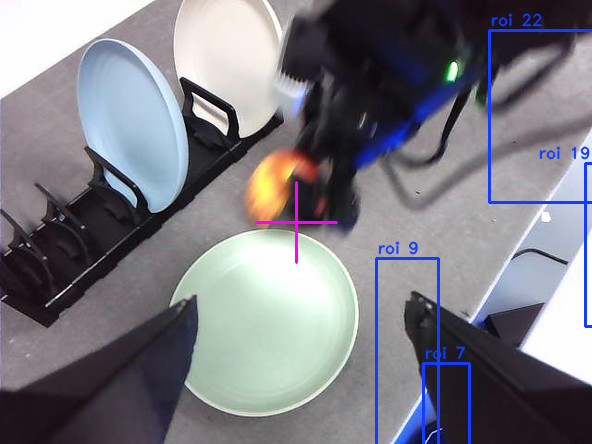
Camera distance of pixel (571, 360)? 41.0 centimetres.
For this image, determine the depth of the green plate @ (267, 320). 46.0 centimetres.
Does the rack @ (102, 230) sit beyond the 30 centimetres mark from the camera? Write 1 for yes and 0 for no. 1
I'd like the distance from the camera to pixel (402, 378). 42.1 centimetres.
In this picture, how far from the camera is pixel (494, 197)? 52.6 centimetres.
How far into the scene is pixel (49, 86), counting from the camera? 71.8 centimetres.
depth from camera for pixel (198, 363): 44.3 centimetres.
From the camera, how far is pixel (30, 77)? 73.6 centimetres.
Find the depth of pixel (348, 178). 35.4 centimetres.
